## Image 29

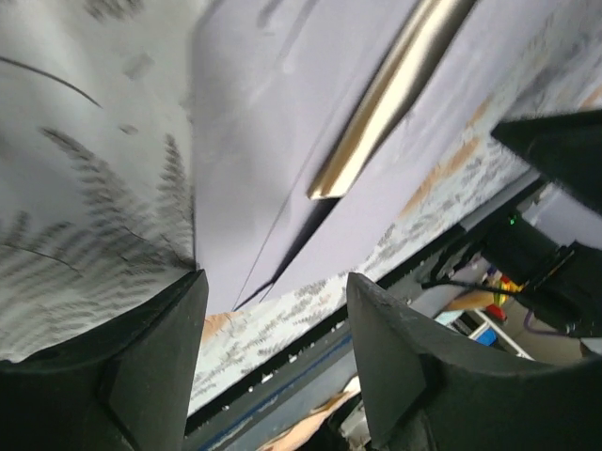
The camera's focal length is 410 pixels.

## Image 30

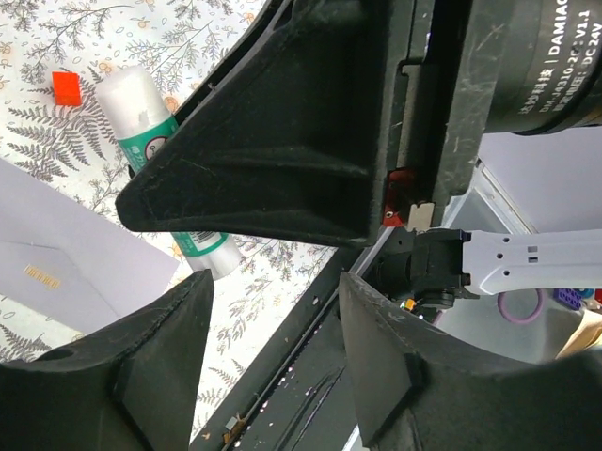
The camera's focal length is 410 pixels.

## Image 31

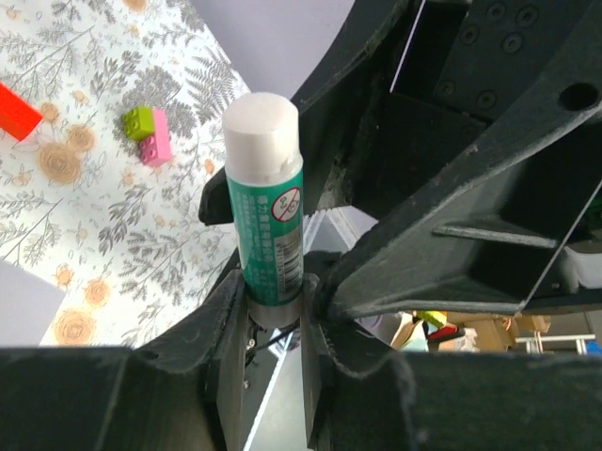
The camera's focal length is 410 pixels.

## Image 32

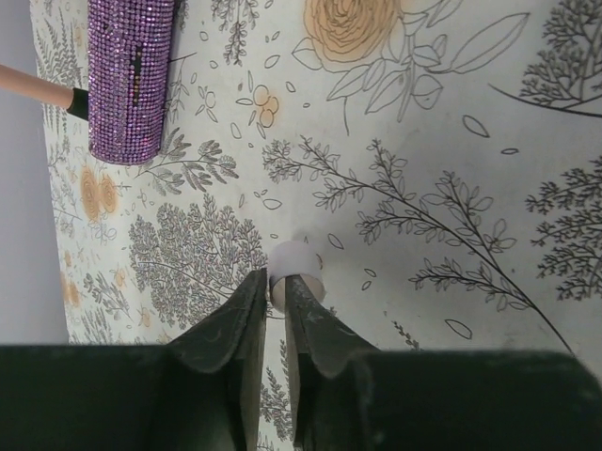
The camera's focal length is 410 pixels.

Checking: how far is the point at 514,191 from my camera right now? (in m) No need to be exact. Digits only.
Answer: 0.11
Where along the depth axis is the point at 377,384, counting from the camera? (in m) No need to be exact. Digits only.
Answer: 0.03
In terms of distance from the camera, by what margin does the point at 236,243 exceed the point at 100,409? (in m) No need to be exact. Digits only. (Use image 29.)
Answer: 0.09
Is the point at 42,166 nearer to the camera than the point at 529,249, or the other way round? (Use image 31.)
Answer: point at 529,249
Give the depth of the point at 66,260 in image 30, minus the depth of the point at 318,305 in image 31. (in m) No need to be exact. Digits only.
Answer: 0.29
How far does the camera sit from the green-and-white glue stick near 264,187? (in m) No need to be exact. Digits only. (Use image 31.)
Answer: 0.09
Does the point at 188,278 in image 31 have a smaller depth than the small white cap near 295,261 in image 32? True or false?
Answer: False.
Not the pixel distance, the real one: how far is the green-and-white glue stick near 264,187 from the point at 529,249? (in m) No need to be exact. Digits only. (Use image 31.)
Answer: 0.09
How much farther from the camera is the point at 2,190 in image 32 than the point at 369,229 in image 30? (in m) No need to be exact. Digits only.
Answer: 0.34
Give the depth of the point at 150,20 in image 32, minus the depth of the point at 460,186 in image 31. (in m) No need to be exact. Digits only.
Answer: 0.09
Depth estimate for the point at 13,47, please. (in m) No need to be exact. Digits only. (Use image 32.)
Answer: 0.43
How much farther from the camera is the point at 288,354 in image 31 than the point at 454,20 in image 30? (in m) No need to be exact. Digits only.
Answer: 0.53
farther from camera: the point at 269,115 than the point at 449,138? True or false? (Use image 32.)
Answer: True.
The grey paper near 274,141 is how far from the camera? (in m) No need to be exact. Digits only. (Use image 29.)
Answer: 0.13
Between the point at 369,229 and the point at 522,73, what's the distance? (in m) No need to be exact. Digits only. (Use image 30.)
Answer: 0.06
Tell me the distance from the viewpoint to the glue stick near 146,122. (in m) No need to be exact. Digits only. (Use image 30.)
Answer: 0.12
